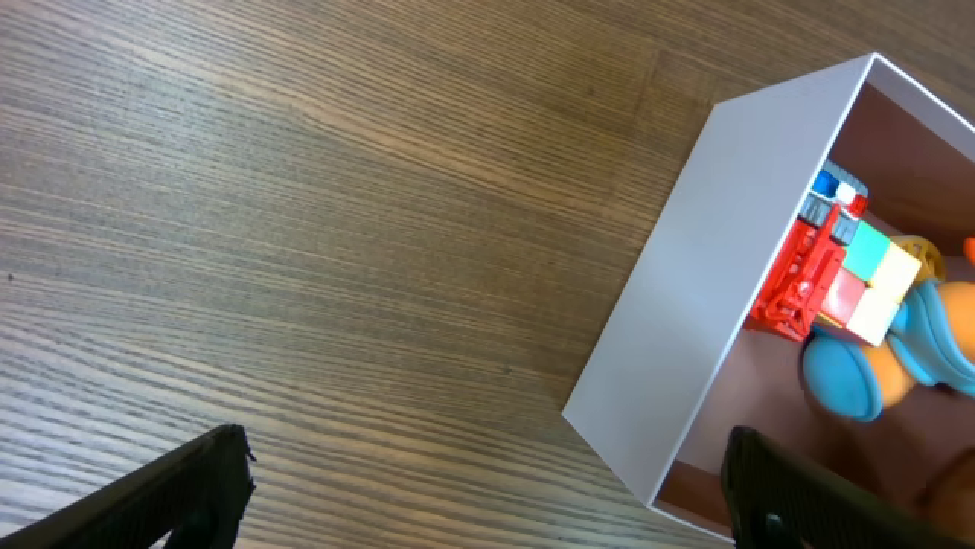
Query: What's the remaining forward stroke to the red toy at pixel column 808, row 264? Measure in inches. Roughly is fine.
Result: 5
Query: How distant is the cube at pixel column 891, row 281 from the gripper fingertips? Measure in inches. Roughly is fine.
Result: 10
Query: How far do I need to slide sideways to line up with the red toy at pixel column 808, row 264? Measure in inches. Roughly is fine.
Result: 5 to the right
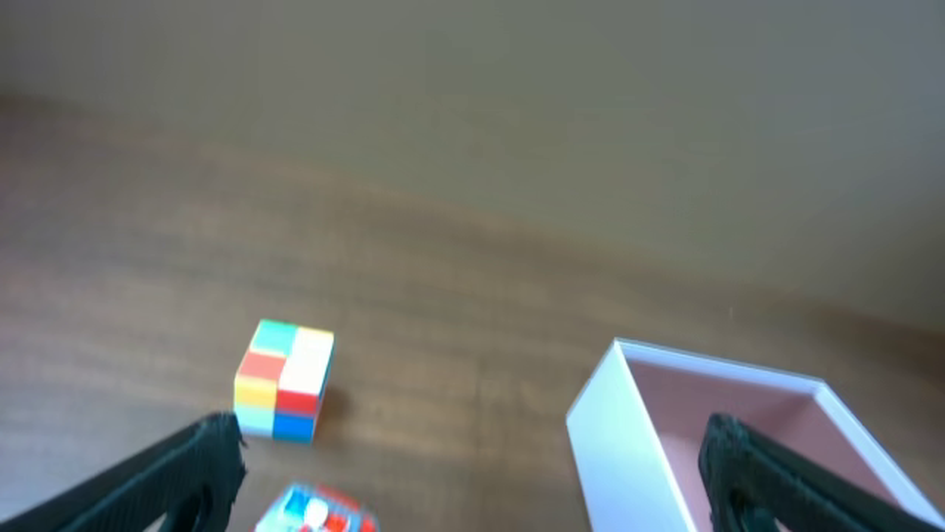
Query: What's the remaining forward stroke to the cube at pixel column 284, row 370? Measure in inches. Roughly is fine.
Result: 6
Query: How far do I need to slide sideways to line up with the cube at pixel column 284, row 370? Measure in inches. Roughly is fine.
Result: 4 to the left
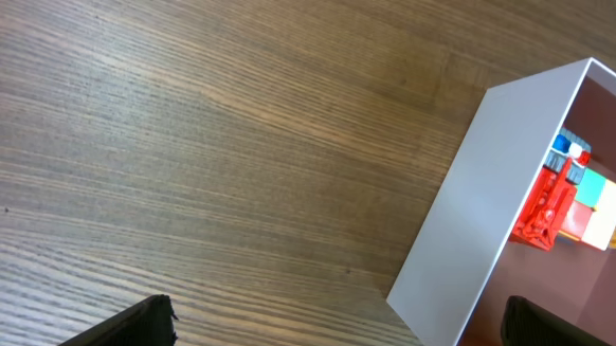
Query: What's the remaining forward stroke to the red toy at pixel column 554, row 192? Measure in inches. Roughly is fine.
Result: 5
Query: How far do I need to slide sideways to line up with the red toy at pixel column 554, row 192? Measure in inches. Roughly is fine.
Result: 5 to the right
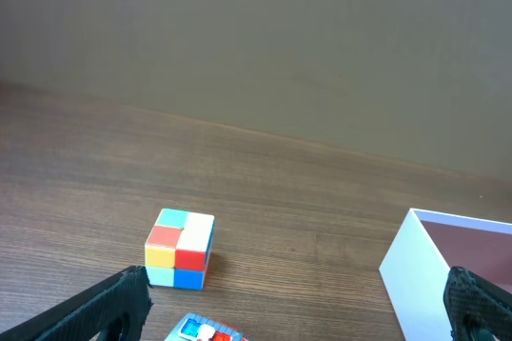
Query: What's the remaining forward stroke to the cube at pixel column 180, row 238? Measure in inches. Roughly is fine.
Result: 6
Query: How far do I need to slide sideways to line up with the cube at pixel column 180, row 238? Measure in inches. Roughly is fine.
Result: 4 to the left
